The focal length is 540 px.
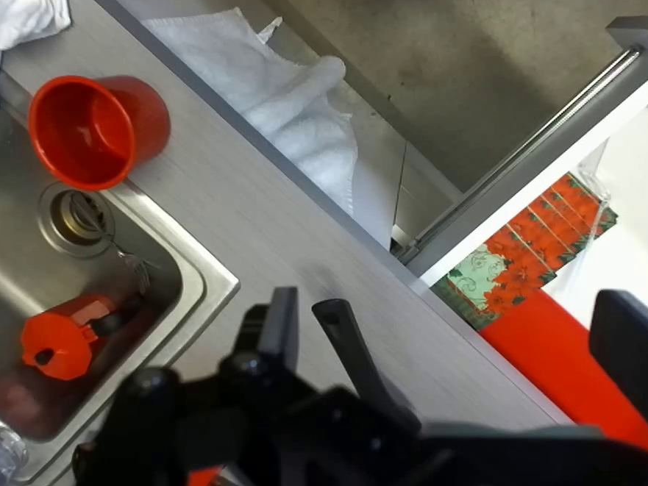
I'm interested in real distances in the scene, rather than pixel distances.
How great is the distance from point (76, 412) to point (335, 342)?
15.92 inches

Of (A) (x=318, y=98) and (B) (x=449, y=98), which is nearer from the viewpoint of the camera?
(A) (x=318, y=98)

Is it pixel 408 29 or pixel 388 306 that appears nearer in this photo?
pixel 388 306

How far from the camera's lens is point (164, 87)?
1.587ft

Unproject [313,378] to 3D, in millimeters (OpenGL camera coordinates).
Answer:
(-11, -144, -573)

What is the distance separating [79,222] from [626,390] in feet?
2.52

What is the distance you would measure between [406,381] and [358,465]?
0.49 metres

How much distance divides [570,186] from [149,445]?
0.64m

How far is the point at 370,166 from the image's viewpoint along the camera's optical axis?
899 mm

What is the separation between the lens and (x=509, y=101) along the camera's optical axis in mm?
1319

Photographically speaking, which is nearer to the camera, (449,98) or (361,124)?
(361,124)

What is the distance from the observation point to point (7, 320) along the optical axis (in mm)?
796

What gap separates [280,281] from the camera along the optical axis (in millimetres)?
534

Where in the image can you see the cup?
[152,120]

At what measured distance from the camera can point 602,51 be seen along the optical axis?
4.036 ft

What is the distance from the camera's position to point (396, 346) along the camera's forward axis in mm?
539

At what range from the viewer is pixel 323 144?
711 mm

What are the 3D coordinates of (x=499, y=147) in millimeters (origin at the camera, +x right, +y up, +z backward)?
(449, 245, -1366)
